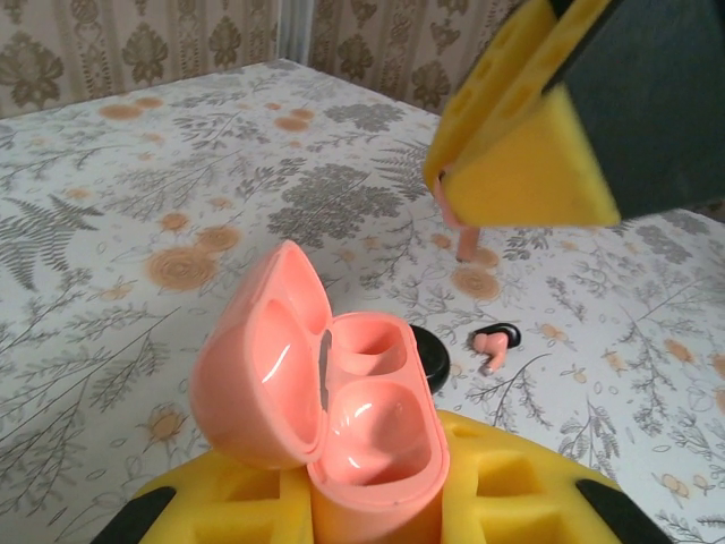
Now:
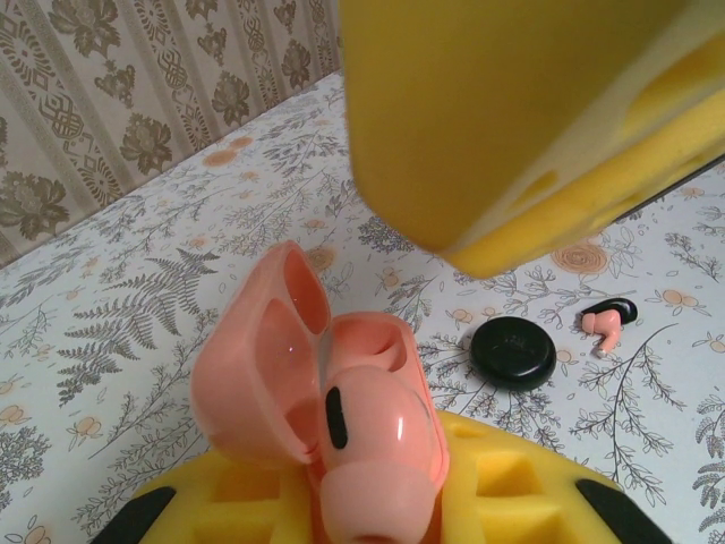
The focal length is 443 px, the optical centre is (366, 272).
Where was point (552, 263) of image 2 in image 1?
[451, 284]
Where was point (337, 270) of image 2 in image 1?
[239, 253]
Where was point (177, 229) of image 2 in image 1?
[53, 174]
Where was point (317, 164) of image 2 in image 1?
[233, 145]
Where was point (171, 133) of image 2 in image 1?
[64, 69]
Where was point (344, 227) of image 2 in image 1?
[253, 212]
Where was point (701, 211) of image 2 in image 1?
[575, 263]
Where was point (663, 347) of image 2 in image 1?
[538, 373]
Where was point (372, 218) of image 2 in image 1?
[284, 209]
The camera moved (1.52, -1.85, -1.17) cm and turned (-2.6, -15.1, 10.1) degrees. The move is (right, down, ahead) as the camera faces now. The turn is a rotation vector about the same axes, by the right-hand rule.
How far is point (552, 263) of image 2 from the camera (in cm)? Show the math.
In image 1: (451, 284)
Lens distortion: small
Corrected for the turn = (451, 284) rotated by (2.6, 15.1, -10.1) degrees = (580, 237)
Shift in x = 580 - 552 = 28 px
Pixels from centre = 580 - 366 = 214 px
Depth = (focal length * move right - pixels from centre * move ahead) / shift = (443 * 1.52 - 214 * (-1.17)) / 28 = (673.36 - (-250.38)) / 28 = 923.74 / 28 = 33.0 cm
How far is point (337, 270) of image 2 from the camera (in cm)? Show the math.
In image 1: (239, 253)
Lens distortion: small
Corrected for the turn = (239, 253) rotated by (2.6, 15.1, -10.1) degrees = (355, 246)
Shift in y = 246 - 270 = -24 px
Pixels from centre = 246 - 272 = -26 px
Depth = (focal length * move down - pixels from centre * move ahead) / shift = (443 * (-1.85) - (-26) * (-1.17)) / (-24) = (-819.55 - 30.42) / (-24) = -849.97 / (-24) = 35.4 cm
